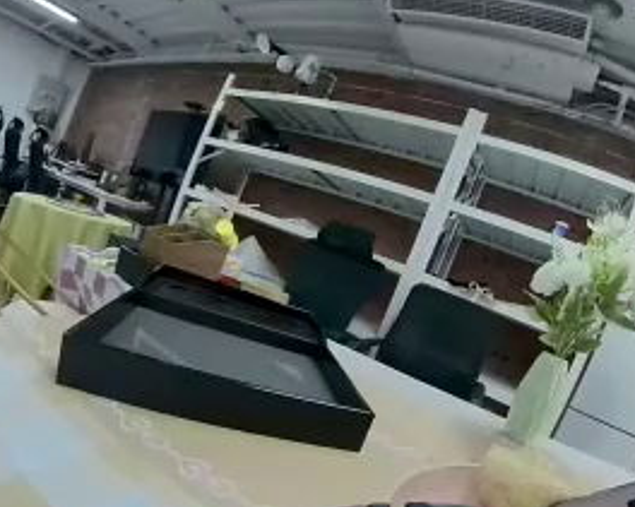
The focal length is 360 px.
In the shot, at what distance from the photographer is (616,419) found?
1.27 meters

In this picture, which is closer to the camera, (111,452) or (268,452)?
(111,452)

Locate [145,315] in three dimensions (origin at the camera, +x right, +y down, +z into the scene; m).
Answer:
(-0.185, 0.061, 0.380)

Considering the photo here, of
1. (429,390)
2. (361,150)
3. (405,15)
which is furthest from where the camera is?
(361,150)

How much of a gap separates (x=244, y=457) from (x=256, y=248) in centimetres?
236.0

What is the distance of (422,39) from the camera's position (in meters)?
2.36

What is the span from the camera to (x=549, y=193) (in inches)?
79.58

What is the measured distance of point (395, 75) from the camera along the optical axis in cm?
288.6

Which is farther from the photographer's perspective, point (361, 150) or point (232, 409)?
point (361, 150)

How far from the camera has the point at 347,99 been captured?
3065 millimetres

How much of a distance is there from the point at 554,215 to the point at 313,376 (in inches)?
91.76

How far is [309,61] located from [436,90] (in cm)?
97.5

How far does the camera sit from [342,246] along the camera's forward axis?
1924 millimetres

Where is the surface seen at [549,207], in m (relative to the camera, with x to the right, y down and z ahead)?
(1.494, -0.358, 2.106)

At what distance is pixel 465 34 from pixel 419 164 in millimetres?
928

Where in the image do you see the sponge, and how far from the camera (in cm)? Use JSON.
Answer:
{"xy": [520, 481], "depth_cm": 18.5}

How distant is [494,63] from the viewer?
2.20m

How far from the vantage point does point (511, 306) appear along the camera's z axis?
1723 millimetres
